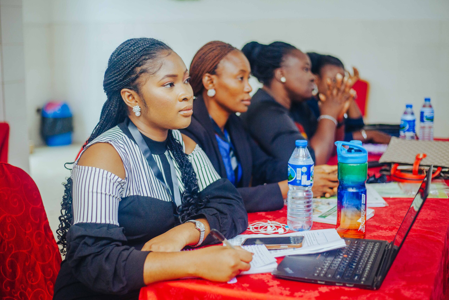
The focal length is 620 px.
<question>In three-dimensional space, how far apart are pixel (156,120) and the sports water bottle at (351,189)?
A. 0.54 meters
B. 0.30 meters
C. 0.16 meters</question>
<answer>A</answer>
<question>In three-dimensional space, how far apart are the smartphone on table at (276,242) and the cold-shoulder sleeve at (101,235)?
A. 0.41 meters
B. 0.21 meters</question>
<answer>A</answer>
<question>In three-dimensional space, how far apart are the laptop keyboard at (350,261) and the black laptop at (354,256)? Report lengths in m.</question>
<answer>0.03 meters</answer>
